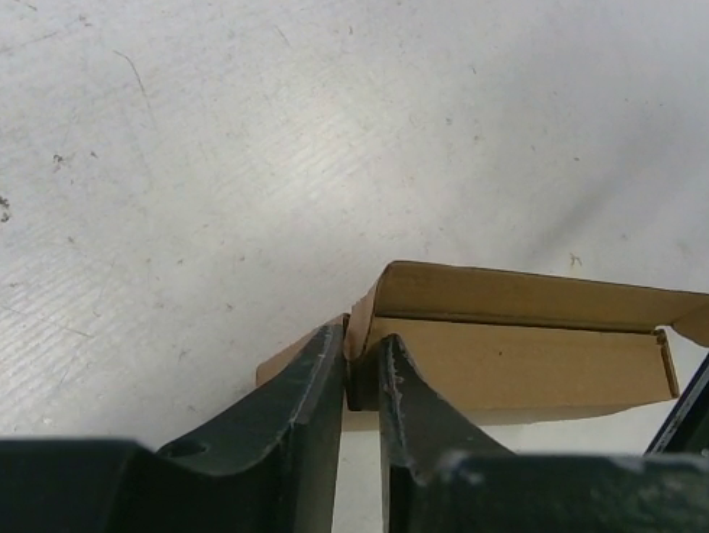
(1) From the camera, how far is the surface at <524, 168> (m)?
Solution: 0.300 metres
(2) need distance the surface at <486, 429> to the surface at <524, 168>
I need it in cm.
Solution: 13.7 centimetres
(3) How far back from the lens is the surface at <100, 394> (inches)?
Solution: 7.6 inches
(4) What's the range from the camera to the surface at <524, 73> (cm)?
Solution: 31.7 centimetres
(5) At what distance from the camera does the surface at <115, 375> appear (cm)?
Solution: 19.6 centimetres
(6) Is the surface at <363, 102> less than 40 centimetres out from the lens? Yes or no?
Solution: Yes
